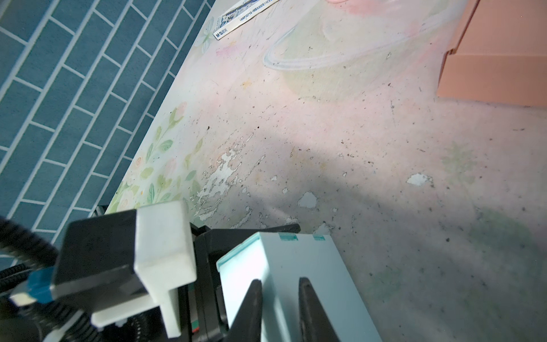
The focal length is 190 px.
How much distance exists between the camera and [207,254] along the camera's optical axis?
14.8cm

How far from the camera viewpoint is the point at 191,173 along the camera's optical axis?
34.1 centimetres

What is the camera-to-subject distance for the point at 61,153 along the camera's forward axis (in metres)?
0.437

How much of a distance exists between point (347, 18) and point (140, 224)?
1.064ft

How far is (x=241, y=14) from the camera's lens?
1.274 ft

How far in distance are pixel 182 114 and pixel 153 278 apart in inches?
16.35

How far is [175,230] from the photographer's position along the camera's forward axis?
3.45 inches

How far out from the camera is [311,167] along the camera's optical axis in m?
0.222

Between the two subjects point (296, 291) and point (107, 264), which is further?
point (296, 291)

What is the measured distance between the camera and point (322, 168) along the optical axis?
216mm

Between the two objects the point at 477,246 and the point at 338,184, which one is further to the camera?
the point at 338,184

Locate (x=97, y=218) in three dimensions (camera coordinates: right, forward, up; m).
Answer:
(-0.079, 0.084, -0.016)

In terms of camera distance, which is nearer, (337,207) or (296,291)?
(296,291)

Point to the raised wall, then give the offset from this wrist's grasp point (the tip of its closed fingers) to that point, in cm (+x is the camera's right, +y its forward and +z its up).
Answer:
(310,266), offset (2.3, 3.3, -0.4)

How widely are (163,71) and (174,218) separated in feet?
1.945

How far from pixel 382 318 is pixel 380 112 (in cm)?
17.7

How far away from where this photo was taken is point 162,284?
0.087m

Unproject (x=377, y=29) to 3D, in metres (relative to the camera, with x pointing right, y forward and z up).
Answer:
(0.120, 0.233, 0.169)
